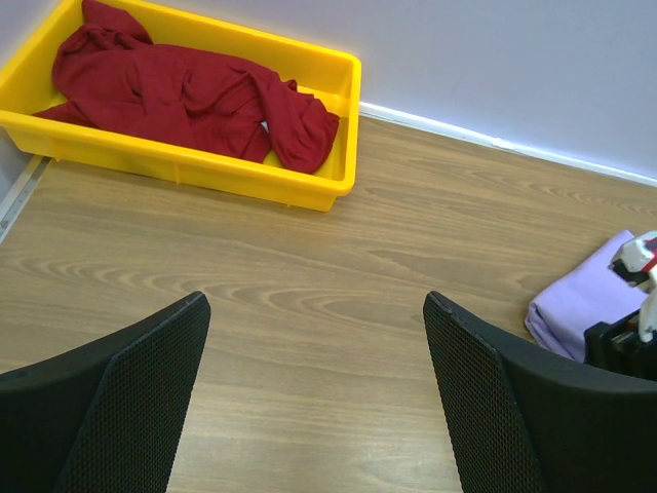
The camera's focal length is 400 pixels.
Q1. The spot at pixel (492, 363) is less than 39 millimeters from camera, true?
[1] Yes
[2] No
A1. 2

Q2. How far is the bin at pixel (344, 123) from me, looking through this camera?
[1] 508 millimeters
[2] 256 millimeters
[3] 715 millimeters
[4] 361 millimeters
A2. 1

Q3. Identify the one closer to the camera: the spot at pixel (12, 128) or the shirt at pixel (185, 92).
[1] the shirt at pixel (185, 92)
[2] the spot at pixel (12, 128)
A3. 2

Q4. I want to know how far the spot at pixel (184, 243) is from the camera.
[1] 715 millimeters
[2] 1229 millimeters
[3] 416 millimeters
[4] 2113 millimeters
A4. 3

